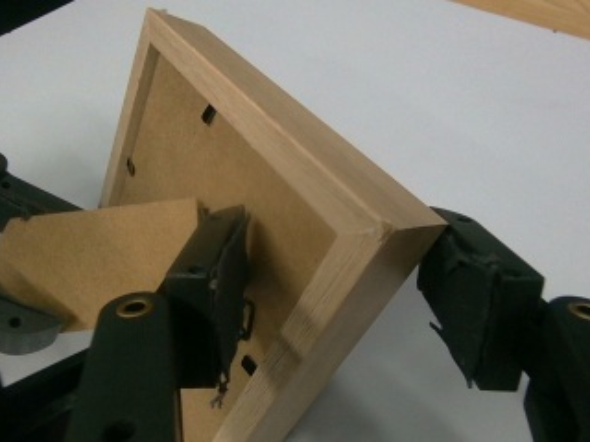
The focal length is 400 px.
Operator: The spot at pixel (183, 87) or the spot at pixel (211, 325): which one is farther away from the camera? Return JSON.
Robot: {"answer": "spot at pixel (183, 87)"}
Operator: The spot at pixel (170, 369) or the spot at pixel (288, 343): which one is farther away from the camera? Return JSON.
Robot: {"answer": "spot at pixel (288, 343)"}
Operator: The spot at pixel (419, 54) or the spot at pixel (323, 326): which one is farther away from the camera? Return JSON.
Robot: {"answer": "spot at pixel (419, 54)"}
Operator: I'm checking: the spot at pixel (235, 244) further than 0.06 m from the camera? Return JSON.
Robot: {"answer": true}
